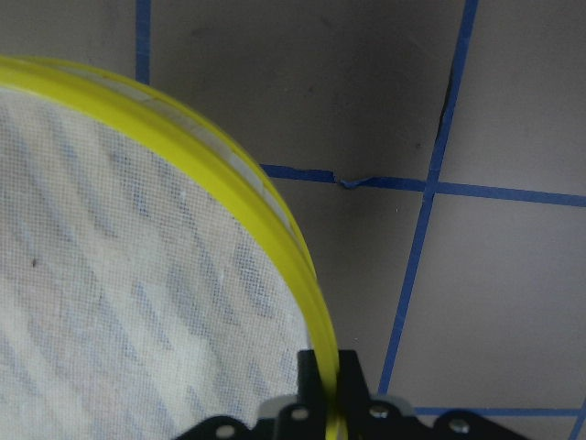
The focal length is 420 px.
The nearer to the camera, of the surface at (x=234, y=129) and the surface at (x=110, y=174), is the surface at (x=110, y=174).
The surface at (x=234, y=129) and the surface at (x=110, y=174) sit about 0.166 metres from each other.
Between the surface at (x=512, y=197) and the surface at (x=114, y=308), the one lying at greater depth is the surface at (x=512, y=197).
From where the picture was taken, the surface at (x=324, y=38) is about 0.313 metres away.
The surface at (x=432, y=201) lies at roughly 0.365 metres from the camera.
